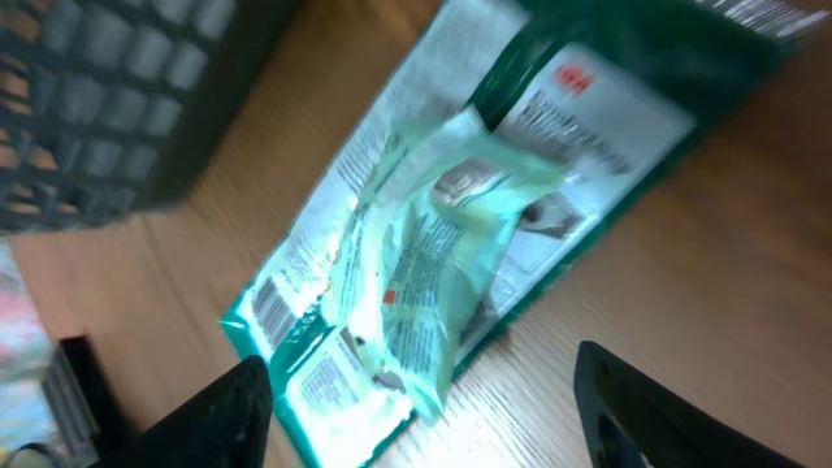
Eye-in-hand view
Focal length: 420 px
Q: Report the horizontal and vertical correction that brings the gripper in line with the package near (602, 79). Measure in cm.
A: Right by 7.8 centimeters / up by 5.6 centimeters.
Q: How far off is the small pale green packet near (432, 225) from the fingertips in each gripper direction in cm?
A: Right by 0.8 centimeters / up by 0.3 centimeters / forward by 8.4 centimeters.
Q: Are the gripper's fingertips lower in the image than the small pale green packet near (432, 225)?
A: Yes.
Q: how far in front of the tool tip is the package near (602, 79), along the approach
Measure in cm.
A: 11.3 centimeters.
